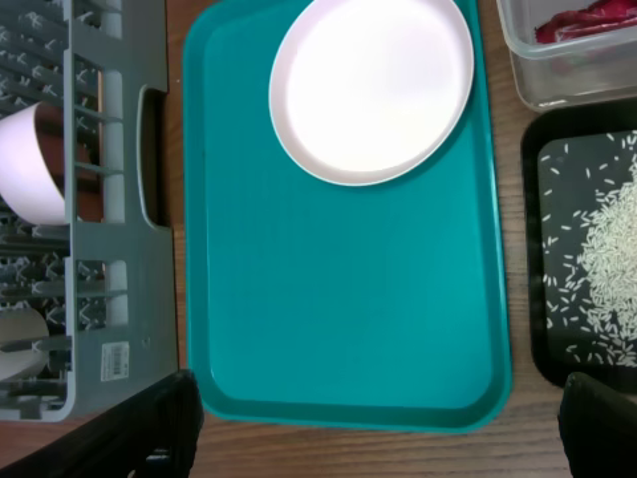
Which way and how far, horizontally and vertically, to line the fingers up with the grey dish rack at column 70, row 53? 28.0 centimeters to the left / 6.2 centimeters up.
How far ahead of your fingertips is the grey dish rack at column 70, row 53, counting only the way the gripper faces? 34.5 centimeters.
The teal tray at column 348, row 329, relative to the gripper: left side or right side? Left.
What's the distance between the gripper's fingertips and the small white bowl at column 372, row 77? 33.3 centimeters.
Forward gap along the approach axis between gripper tips and the teal tray at column 348, row 329? 23.5 centimeters.
